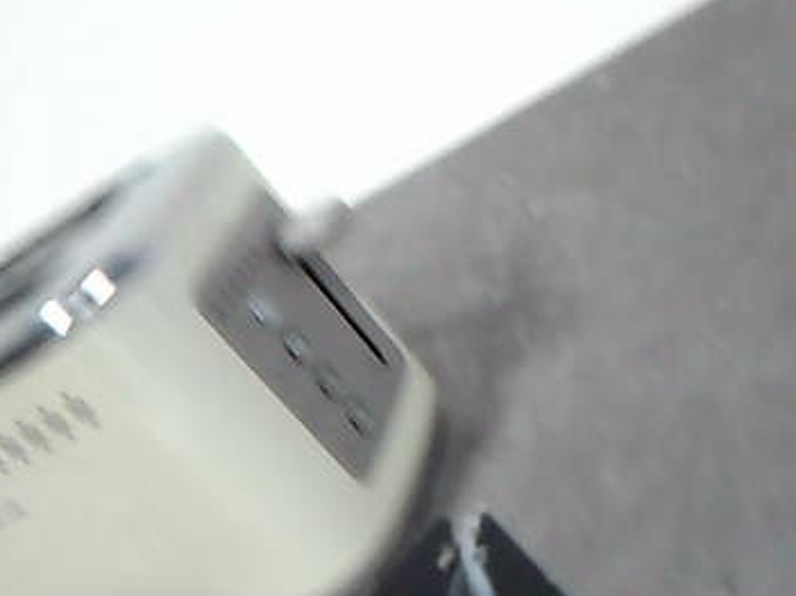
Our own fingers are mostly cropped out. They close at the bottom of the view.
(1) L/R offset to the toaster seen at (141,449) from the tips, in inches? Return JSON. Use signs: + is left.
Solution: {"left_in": 4.8}
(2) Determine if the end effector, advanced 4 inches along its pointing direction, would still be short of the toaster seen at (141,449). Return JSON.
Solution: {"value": true}
